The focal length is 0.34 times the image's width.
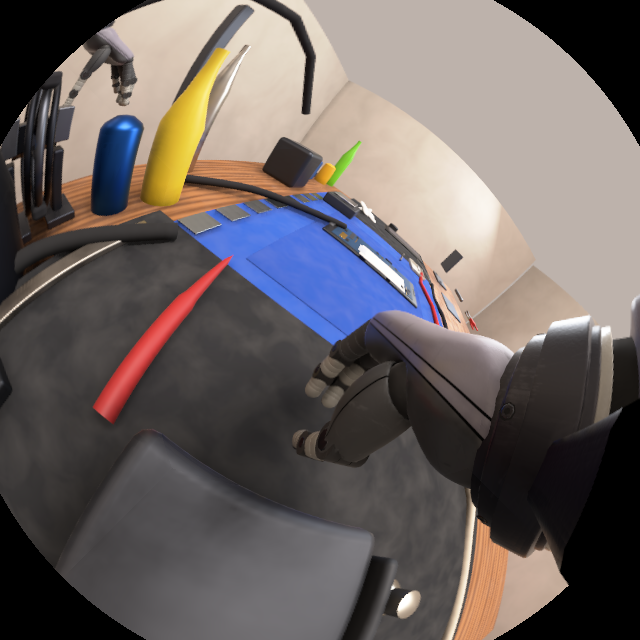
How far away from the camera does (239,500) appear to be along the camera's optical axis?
0.074m

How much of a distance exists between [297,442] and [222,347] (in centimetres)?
11.8

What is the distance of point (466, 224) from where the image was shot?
6.055 feet

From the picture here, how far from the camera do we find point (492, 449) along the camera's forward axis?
3.0 cm

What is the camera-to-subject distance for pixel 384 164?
179.1 cm

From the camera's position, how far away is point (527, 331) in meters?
1.623

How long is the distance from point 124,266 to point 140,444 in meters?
0.205

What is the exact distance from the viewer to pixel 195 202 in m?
0.329

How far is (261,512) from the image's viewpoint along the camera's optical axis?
7.4 centimetres

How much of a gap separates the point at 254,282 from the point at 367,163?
2.288 metres

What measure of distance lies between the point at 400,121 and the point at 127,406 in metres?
2.645

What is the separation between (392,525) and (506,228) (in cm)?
280.6

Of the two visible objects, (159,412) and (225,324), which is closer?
(159,412)

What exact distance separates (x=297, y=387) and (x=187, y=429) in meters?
0.117

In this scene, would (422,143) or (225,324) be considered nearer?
(225,324)

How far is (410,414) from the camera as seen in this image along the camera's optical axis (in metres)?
0.061

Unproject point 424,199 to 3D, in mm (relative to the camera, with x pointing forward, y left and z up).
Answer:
(1869, -1090, 1257)

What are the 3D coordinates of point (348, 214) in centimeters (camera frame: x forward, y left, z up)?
(77.5, -11.0, 40.7)

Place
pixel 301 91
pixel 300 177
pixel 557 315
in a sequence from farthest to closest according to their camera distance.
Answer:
pixel 557 315 → pixel 301 91 → pixel 300 177

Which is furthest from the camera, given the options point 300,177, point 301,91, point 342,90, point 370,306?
point 342,90

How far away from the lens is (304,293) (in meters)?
0.320

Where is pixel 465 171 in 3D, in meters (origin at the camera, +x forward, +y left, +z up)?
(1.536, -1.496, 1.527)
